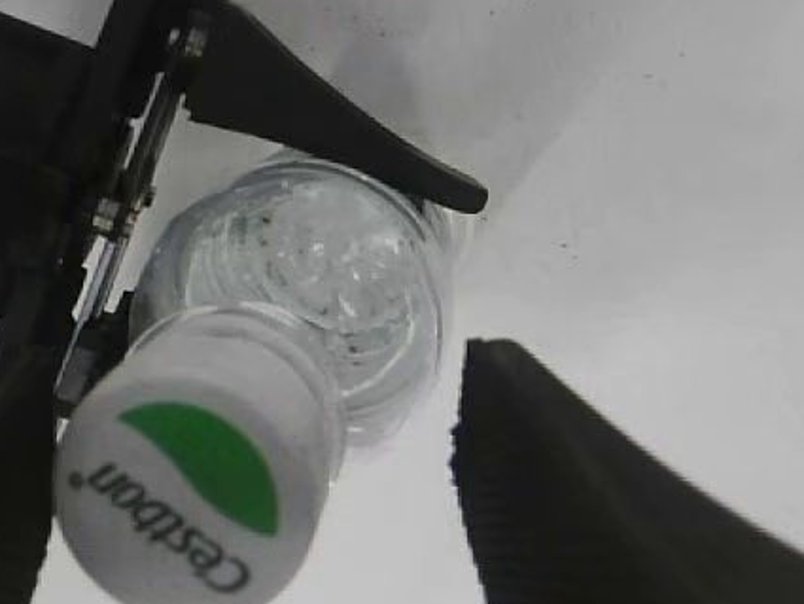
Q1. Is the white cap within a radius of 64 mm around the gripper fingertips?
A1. yes

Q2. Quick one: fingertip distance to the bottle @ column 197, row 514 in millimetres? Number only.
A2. 26

